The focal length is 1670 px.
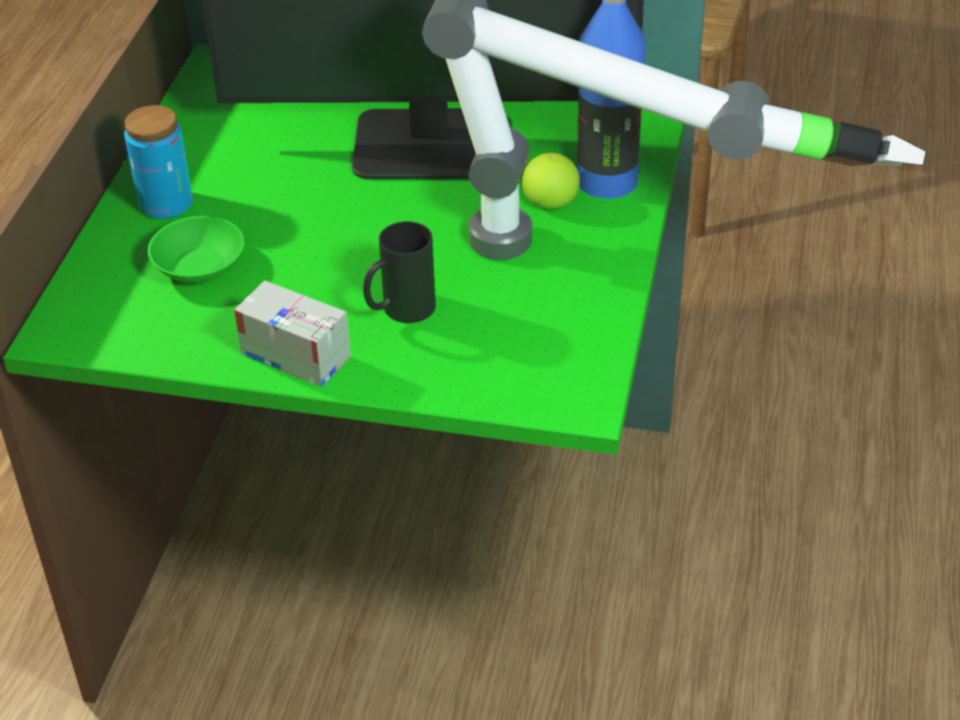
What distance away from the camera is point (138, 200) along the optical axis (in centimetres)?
234.5

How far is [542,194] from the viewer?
2304 mm

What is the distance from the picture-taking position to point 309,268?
2.262m

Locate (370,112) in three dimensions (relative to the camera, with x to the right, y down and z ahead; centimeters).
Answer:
(-16.5, -37.3, 251.6)

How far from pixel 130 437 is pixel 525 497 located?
711 millimetres

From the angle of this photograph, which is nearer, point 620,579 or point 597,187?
point 597,187

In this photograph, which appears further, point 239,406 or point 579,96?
point 239,406

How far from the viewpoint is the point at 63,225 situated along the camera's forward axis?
2.295m

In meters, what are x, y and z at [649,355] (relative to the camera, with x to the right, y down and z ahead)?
(0.298, -0.008, 2.935)

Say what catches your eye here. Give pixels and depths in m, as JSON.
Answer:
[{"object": "box", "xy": [293, 333], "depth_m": 2.052}, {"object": "mug", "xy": [404, 273], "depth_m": 2.118}]

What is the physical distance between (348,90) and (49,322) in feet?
1.793

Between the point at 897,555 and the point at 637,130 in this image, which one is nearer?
the point at 637,130

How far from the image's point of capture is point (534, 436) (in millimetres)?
2041

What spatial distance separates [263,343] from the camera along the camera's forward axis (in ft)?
6.880

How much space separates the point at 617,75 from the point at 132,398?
1.023 meters

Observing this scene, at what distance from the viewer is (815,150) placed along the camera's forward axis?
2.017 m

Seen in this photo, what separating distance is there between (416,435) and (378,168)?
77.3 centimetres

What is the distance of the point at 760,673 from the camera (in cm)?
265.5
